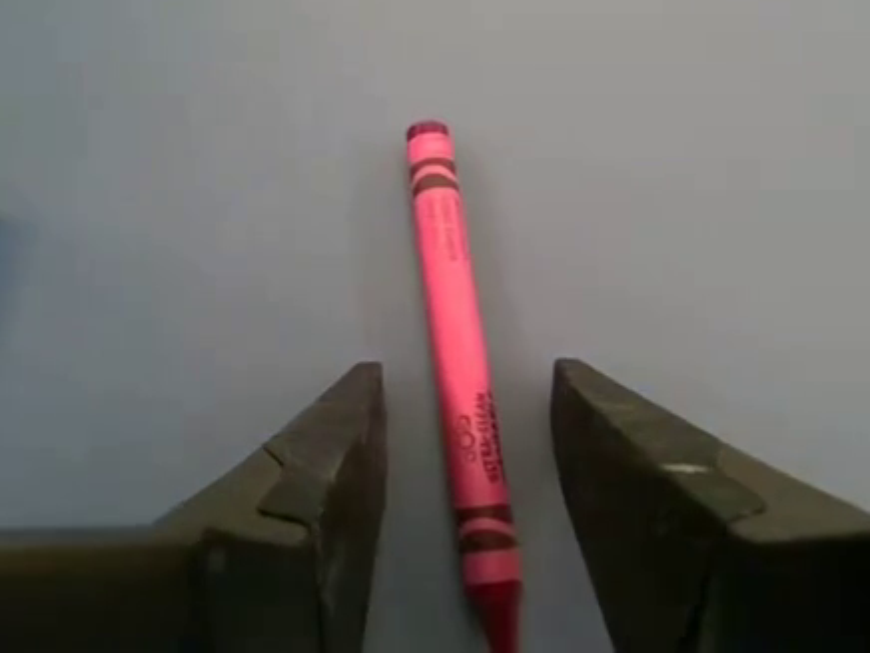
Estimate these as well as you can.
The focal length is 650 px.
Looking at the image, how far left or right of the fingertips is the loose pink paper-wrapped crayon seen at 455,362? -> Left by 0.1 inches.
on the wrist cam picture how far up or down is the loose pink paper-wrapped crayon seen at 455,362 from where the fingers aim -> Up by 0.4 inches.
